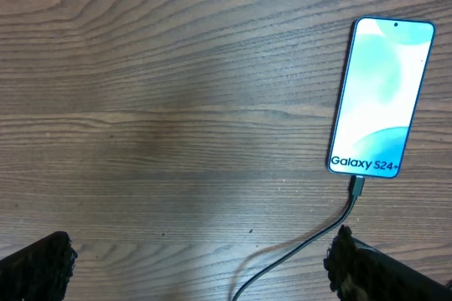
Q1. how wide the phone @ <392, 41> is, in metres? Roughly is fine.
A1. 0.08 m

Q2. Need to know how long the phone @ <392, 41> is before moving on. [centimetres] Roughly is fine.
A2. 16 cm

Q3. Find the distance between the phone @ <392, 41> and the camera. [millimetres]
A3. 263 mm

